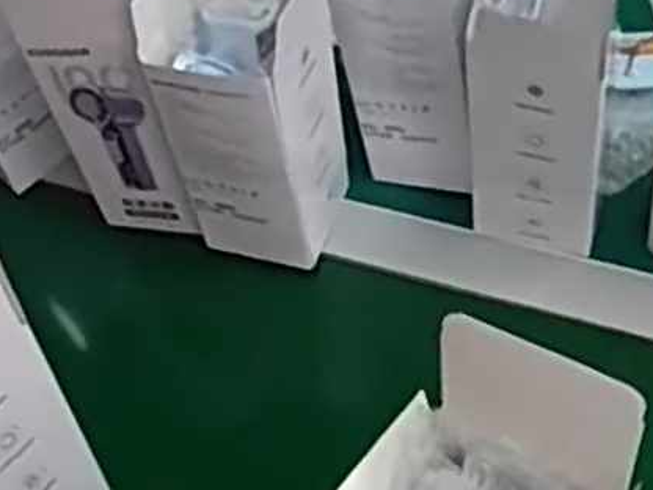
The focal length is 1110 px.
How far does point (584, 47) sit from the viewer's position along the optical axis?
0.511 meters

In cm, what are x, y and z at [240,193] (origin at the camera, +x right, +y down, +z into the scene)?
(-4.9, -2.9, 63.3)

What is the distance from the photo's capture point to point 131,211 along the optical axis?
0.692 m

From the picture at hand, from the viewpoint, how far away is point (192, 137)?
60.1 centimetres

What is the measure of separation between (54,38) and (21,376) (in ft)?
0.605

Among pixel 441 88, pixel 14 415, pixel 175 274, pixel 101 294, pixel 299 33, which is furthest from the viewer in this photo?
pixel 101 294

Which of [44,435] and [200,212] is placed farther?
[200,212]

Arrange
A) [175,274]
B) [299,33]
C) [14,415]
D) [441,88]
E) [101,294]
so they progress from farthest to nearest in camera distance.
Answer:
[101,294], [175,274], [441,88], [299,33], [14,415]

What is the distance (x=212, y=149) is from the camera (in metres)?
0.603

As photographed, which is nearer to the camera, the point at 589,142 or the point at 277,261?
the point at 589,142

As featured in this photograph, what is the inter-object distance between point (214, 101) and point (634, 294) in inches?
10.63

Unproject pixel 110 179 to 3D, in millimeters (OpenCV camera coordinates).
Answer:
(-131, -39, 672)

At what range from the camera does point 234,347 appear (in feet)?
2.387

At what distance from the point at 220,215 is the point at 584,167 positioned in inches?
8.50

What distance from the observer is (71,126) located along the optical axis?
2.094 feet

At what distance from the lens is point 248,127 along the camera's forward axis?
0.571m

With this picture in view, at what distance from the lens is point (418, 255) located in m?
0.685

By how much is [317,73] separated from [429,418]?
26.0cm

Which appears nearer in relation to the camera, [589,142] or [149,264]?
[589,142]

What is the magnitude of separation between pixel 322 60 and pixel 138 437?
29.9 centimetres

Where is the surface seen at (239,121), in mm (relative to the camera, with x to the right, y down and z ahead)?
(-45, -63, 569)

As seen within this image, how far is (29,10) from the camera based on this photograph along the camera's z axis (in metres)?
0.564

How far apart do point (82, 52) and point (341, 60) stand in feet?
0.498
